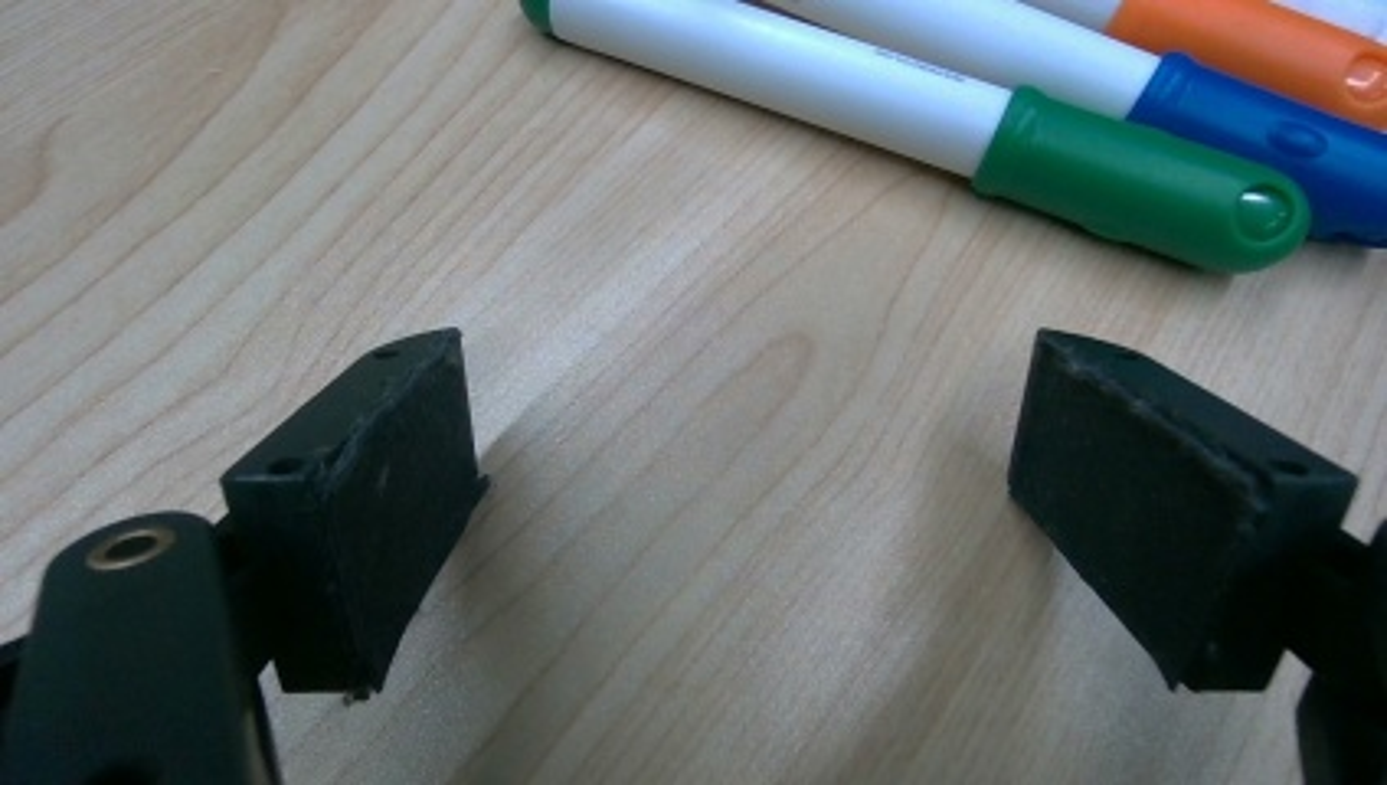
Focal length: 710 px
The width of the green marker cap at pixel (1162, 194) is 0.7 inches.
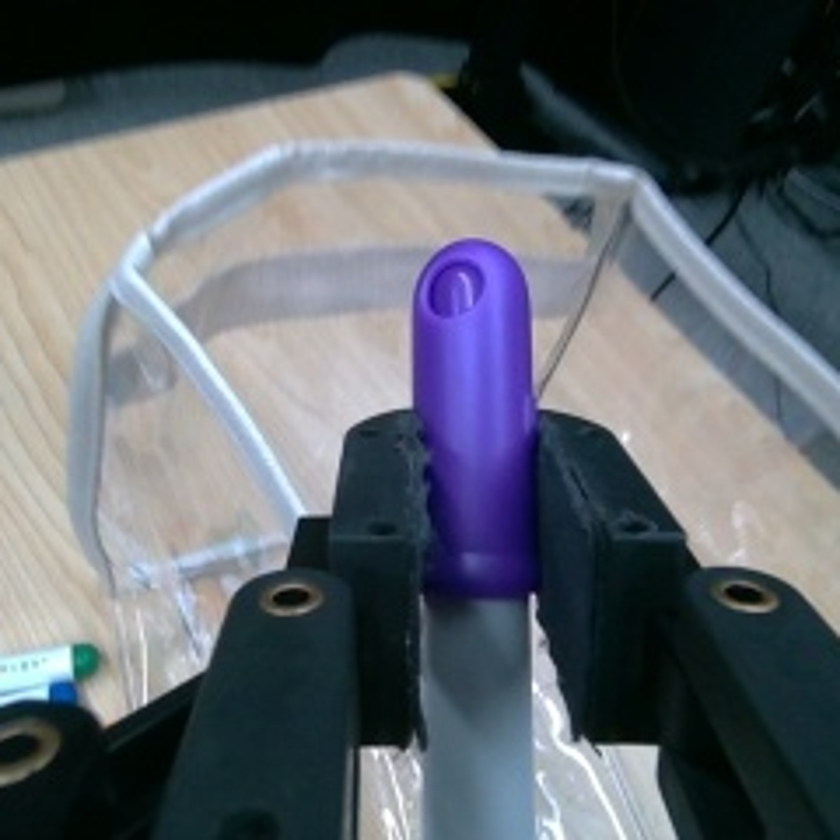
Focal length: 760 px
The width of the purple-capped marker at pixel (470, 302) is 0.6 inches.
